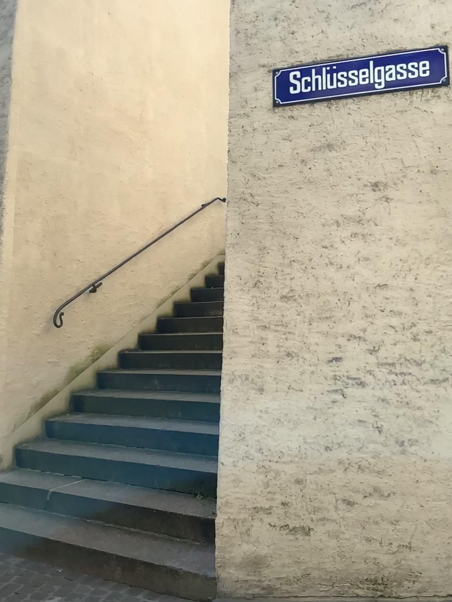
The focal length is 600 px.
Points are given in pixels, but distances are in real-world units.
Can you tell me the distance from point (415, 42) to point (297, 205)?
1.03 metres

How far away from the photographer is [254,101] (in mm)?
3319

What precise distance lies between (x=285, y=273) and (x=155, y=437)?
2152 mm

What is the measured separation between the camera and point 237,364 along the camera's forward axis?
10.4ft

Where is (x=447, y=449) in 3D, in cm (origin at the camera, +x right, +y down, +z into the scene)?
(105, 70, 289)

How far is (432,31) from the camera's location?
3.10 metres

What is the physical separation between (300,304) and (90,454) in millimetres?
2385

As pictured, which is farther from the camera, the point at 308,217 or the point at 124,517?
the point at 124,517

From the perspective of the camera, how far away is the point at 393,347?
3003mm

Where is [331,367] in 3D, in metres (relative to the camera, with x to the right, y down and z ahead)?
(0.53, 0.34, 3.07)

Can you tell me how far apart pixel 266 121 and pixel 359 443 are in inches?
69.6

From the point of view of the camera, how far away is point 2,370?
4893 millimetres

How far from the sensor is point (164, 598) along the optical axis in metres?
3.19

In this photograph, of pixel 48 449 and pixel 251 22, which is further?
pixel 48 449

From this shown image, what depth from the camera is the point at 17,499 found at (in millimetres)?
4344

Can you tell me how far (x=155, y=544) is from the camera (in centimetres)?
351

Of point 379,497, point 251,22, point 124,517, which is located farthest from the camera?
point 124,517

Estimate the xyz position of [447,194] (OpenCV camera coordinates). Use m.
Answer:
(1.09, -0.53, 3.00)

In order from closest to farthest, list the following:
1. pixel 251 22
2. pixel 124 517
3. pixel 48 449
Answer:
pixel 251 22 < pixel 124 517 < pixel 48 449

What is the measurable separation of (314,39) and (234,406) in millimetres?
2019

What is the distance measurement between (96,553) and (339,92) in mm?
3034

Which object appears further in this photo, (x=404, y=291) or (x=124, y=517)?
(x=124, y=517)

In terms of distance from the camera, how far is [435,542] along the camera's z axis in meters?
2.86
